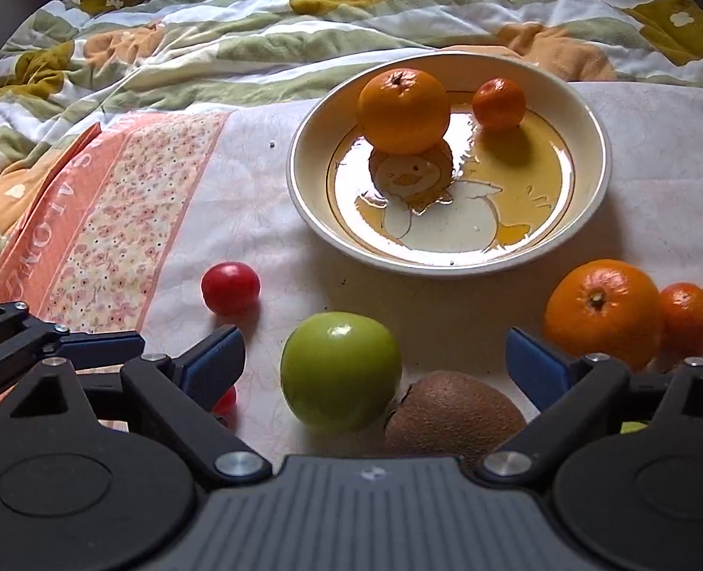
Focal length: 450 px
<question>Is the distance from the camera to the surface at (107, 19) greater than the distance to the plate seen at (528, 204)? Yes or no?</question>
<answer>Yes.</answer>
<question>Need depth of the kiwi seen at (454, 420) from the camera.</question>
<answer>Somewhere near 17.4 centimeters.</answer>
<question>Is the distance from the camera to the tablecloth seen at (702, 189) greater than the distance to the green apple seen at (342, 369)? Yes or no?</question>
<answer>Yes.</answer>
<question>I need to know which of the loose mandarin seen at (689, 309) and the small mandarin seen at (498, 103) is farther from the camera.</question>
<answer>The small mandarin is further.</answer>
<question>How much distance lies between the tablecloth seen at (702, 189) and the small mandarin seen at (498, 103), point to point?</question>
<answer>Estimated: 15.9 centimeters.</answer>
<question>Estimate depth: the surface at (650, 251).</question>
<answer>22.9 centimeters, roughly.</answer>
